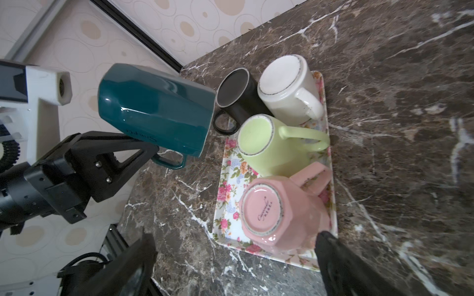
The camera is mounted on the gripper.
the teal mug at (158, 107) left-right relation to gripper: Left.
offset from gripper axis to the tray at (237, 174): 0.1 in right and 4.5 in down.
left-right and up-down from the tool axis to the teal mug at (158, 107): 3.1 in left and 1.9 in up.
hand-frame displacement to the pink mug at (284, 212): 1.7 in right, 1.2 in down and 1.9 in forward.
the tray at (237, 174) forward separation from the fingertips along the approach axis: 8.8 in.
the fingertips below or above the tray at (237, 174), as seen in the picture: Below.
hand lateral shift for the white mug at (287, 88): 2.8 in right.
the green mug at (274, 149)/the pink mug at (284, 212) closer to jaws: The pink mug.
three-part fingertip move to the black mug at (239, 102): 0.1 in right, 1.0 in up and 8.6 in forward.
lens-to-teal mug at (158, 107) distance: 6.5 in.
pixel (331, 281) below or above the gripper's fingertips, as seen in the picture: Below.
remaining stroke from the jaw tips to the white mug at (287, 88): 7.3 in.
